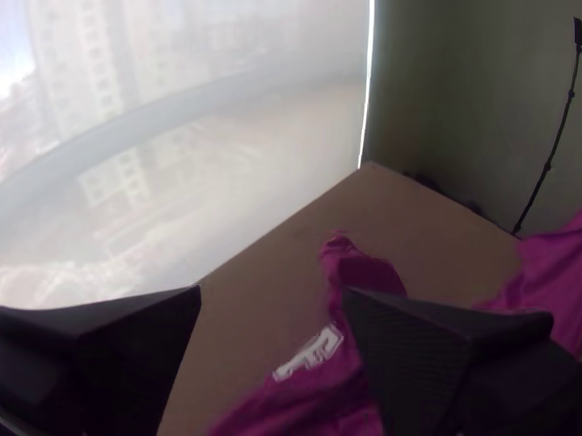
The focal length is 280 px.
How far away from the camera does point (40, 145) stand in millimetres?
296

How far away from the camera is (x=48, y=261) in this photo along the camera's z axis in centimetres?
37.6

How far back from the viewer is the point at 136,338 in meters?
0.060

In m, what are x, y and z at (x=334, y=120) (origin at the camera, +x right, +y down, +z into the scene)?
(0.135, -0.297, 0.811)

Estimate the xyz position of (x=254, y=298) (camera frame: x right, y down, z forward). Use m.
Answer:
(-0.051, 0.114, 0.380)

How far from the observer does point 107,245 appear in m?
0.470

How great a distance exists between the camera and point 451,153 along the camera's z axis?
1563 mm

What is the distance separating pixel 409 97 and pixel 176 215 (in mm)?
1084

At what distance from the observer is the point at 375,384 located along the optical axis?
0.081m

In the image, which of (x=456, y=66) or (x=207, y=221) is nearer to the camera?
(x=207, y=221)

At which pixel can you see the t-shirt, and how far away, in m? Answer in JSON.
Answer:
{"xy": [306, 395], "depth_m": 0.261}

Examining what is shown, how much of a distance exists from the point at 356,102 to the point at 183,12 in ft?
2.038

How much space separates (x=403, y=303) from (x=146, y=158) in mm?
515

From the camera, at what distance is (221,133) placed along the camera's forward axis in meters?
0.566

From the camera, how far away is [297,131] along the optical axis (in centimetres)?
72.3

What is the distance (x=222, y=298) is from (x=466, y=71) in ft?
5.574

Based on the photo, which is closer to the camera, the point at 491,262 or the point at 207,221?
the point at 491,262

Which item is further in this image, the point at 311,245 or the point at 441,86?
the point at 441,86
